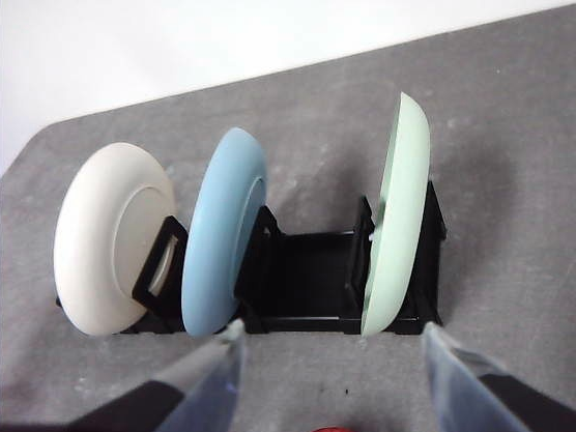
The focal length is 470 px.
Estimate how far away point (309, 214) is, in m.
0.559
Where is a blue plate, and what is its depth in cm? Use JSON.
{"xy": [231, 196], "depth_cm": 36.1}
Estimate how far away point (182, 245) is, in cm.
55.1
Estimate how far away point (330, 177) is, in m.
0.583
